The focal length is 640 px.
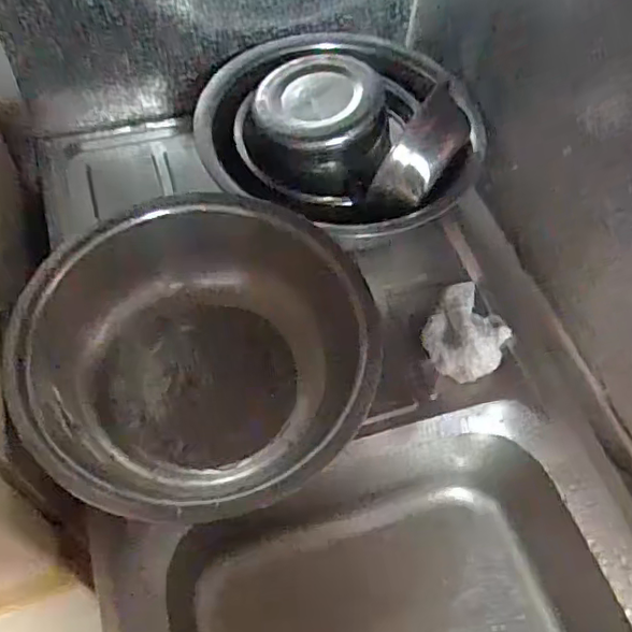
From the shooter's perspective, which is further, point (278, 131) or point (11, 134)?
point (11, 134)

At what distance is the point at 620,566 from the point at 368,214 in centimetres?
45.0

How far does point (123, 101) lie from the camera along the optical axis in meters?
0.874

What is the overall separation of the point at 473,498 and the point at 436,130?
42.7 cm

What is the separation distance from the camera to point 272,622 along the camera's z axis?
0.725m

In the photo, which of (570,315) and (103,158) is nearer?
(570,315)

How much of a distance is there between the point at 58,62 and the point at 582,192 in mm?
641

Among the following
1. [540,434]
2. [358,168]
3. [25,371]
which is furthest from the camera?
[358,168]

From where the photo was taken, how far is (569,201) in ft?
2.218

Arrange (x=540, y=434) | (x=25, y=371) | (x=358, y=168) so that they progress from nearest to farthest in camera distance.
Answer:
(x=25, y=371) < (x=540, y=434) < (x=358, y=168)

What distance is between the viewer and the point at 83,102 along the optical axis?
0.850 metres

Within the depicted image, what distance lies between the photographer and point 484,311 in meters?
0.753

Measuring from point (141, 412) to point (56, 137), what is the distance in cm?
41.5

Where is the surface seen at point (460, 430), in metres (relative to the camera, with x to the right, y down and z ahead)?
(0.156, 0.124, 0.693)

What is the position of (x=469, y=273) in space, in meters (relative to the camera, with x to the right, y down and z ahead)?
(0.188, -0.052, 0.785)

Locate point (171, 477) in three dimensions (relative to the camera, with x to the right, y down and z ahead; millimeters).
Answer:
(-139, 156, 617)

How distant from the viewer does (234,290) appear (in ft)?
2.312

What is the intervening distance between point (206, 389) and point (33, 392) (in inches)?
7.35

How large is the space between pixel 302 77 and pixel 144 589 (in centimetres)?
58.0

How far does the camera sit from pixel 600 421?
2.307 ft

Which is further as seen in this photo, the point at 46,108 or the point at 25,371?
the point at 46,108

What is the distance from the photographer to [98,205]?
0.826 meters

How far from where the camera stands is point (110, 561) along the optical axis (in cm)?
58.1
